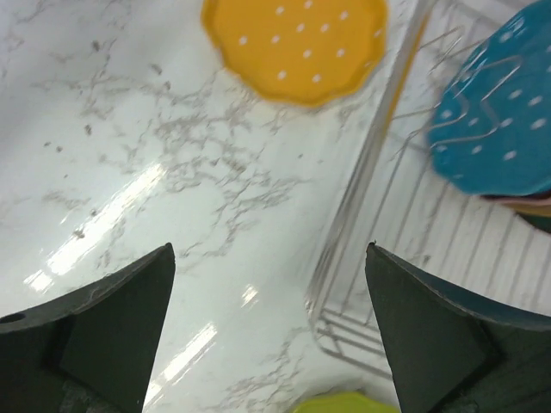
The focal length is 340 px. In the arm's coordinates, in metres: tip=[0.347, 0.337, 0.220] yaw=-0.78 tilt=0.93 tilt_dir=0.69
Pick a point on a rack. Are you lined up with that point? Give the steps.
Rack: at (405, 215)
Spot straight below the gripper: (245, 238)
Offset right in the image ≈ 0.180 m
Offset up in the image ≈ 0.023 m
Image right, in the arm's axes = (cos(yaw), sin(yaw)) = (cos(-0.78), sin(-0.78)) = (0.711, -0.703)
Image up, in the arm's axes = (-sin(yaw), cos(yaw)) = (0.703, 0.711)
Move = offset right * image right + offset up * image up = 0.180 * (0.711, -0.703) + 0.023 * (0.703, 0.711) = (0.144, -0.110) m
New position = tip + move = (0.347, 0.337) + (0.144, -0.110) = (0.491, 0.227) m
Length of the move = sqrt(0.144^2 + (-0.110)^2) = 0.181 m
Lined up (within 0.02 m)? 0.181 >= 0.02, so no
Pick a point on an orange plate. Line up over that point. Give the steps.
Orange plate: at (297, 43)
Spot straight below the gripper: (245, 238)
Offset right in the image ≈ 0.054 m
Offset up in the image ≈ 0.205 m
Image right, in the arm's axes = (cos(yaw), sin(yaw)) = (cos(-0.78), sin(-0.78)) = (0.711, -0.703)
Image up, in the arm's axes = (-sin(yaw), cos(yaw)) = (0.703, 0.711)
Move = offset right * image right + offset up * image up = 0.054 * (0.711, -0.703) + 0.205 * (0.703, 0.711) = (0.183, 0.108) m
New position = tip + move = (0.347, 0.337) + (0.183, 0.108) = (0.530, 0.445) m
Length of the move = sqrt(0.183^2 + 0.108^2) = 0.212 m
Lined up already (within 0.02 m)? 0.212 >= 0.02, so no
